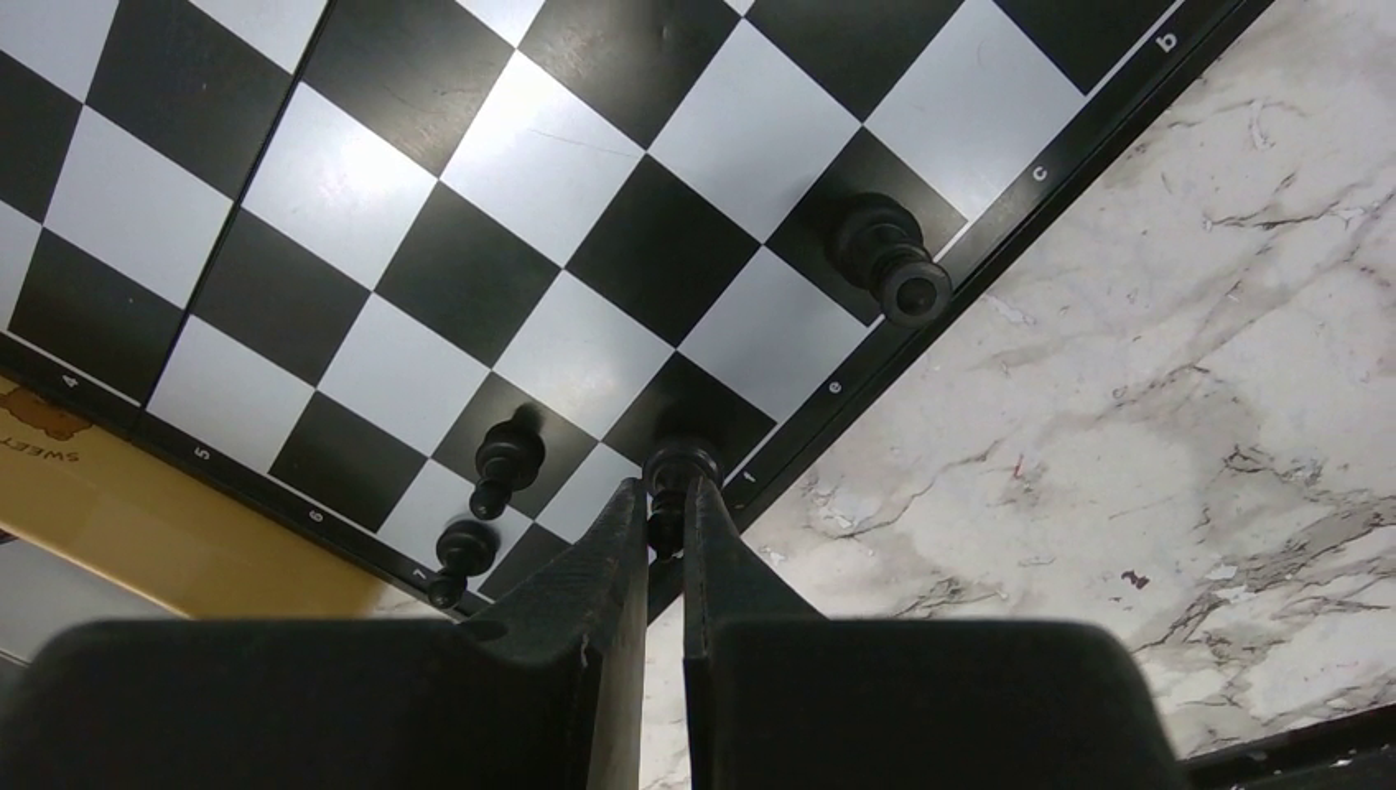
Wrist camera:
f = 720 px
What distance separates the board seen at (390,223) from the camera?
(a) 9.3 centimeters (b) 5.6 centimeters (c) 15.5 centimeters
(c) 15.5 centimeters

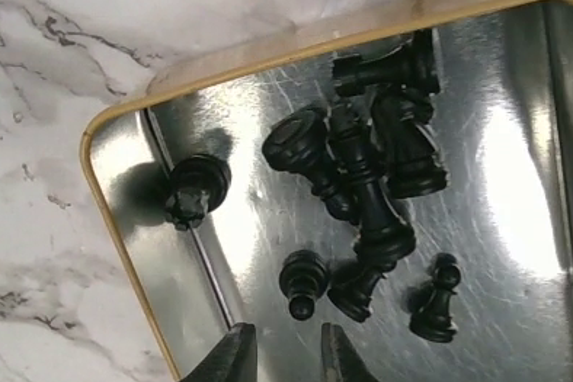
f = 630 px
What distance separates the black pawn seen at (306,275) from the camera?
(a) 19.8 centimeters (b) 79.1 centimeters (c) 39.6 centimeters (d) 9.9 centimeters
(a) 19.8 centimeters

